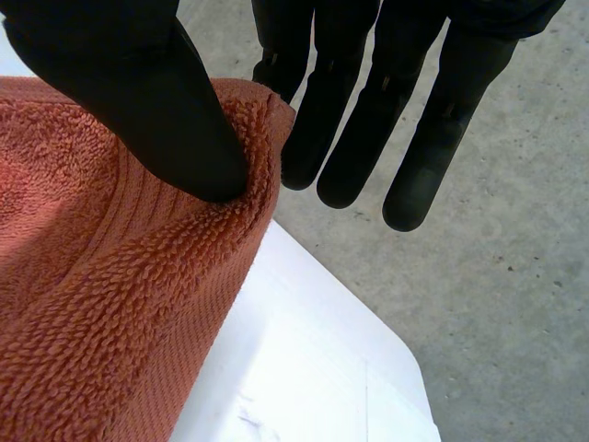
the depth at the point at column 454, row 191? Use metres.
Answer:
0.57 metres
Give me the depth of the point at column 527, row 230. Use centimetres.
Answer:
55 centimetres
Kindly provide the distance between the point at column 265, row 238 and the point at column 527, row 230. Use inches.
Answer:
16 inches
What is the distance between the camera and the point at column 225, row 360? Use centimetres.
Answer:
28 centimetres
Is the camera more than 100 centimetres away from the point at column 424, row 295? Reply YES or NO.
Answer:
NO
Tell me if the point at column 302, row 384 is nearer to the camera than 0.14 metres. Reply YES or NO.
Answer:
NO
